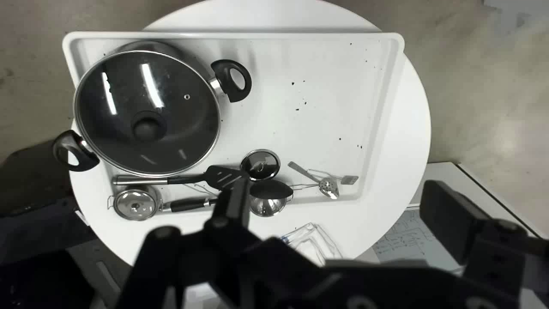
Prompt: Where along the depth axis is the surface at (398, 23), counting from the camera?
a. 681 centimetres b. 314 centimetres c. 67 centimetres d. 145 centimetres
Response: d

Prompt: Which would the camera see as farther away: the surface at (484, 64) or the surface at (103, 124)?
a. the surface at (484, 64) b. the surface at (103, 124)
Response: a

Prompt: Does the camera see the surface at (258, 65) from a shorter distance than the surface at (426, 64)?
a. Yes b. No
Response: a

